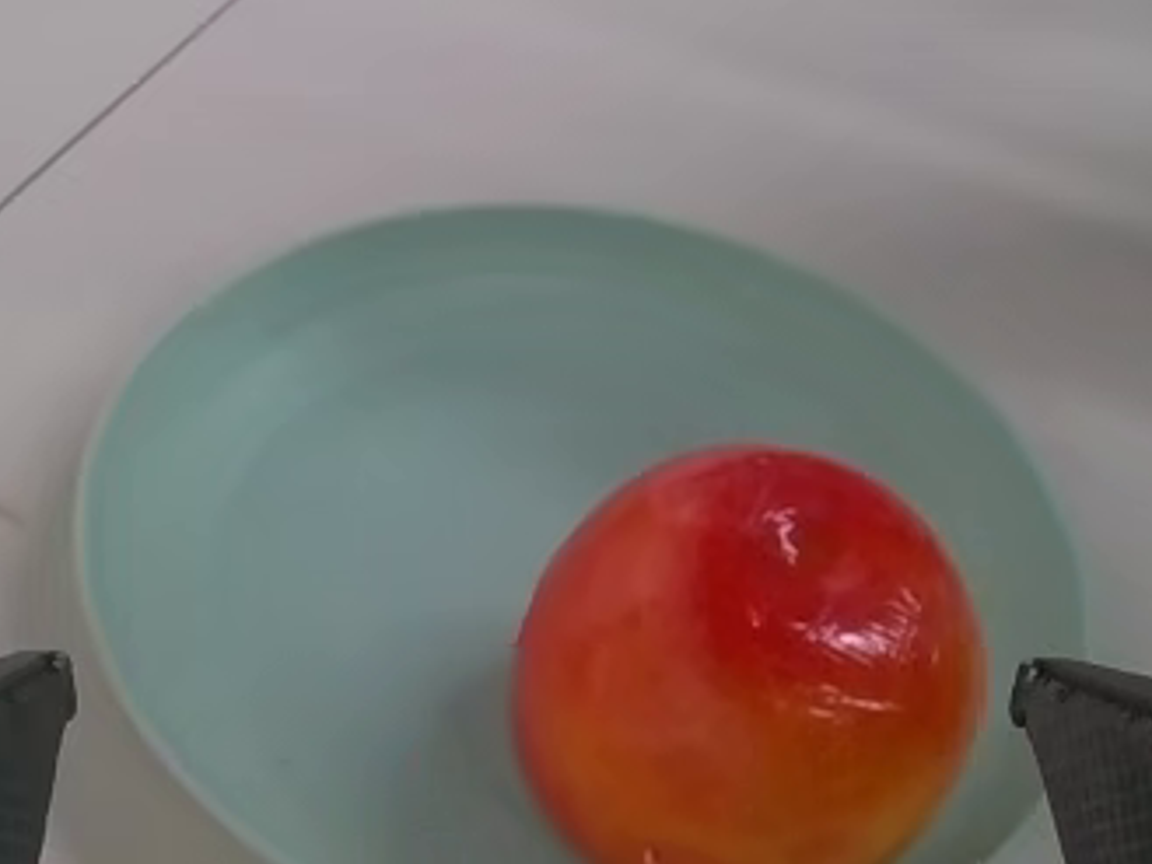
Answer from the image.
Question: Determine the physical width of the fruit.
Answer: 7.4 centimeters

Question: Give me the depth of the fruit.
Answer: 19.8 centimeters

